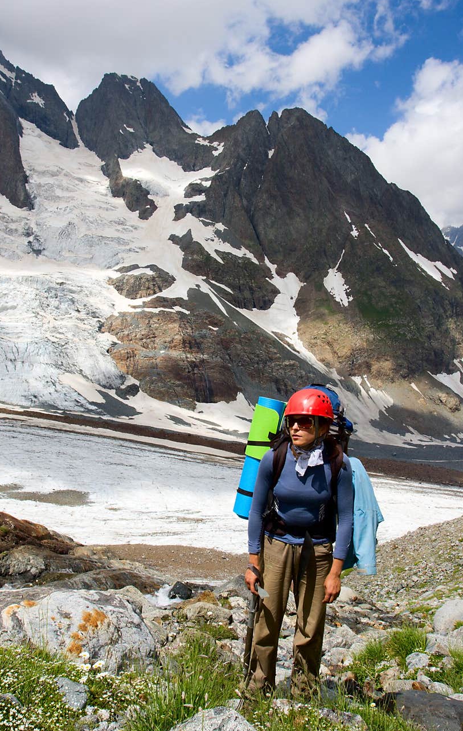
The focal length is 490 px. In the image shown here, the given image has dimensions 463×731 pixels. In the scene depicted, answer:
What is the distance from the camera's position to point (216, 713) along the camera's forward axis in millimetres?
3636

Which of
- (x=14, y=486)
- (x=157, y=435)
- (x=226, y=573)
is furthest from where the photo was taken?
(x=157, y=435)

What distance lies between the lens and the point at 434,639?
21.7 ft

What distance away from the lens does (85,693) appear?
12.6 ft

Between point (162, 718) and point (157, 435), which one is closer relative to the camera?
point (162, 718)

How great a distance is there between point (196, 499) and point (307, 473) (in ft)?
87.7

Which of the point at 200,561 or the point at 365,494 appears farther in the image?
the point at 200,561

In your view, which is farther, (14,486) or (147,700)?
(14,486)

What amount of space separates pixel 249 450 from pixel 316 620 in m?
1.90

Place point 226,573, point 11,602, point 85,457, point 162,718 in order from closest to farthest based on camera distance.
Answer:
point 162,718
point 11,602
point 226,573
point 85,457

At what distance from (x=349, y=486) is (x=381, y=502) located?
107ft

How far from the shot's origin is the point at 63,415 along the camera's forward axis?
69.1 meters

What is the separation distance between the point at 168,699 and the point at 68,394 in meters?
78.7

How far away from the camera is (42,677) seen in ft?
12.7

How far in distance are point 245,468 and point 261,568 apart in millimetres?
1134

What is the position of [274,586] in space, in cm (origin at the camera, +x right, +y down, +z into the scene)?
(43, 219, 478)

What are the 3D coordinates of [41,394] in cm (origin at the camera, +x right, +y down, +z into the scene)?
(-2950, 463, 7631)

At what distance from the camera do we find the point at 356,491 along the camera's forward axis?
5150 millimetres

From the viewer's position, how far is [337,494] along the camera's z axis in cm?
486

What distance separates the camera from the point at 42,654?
4.49 m

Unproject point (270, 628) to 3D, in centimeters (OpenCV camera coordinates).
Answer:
(38, 259, 474)

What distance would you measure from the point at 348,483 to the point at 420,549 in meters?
14.6

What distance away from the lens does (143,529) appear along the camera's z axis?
22634 mm
